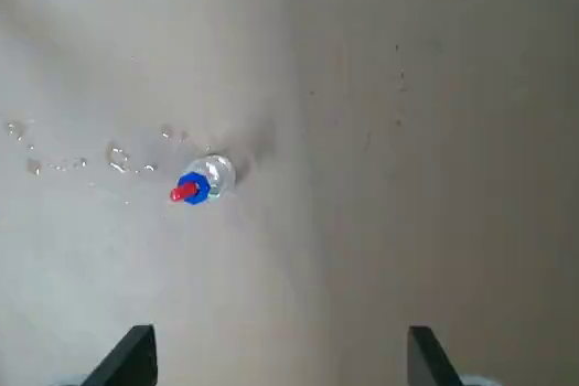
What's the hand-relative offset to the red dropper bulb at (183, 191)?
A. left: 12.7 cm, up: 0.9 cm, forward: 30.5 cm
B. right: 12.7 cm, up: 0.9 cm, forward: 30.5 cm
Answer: A.
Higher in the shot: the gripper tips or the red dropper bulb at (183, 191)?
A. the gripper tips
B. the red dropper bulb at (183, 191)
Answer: B.
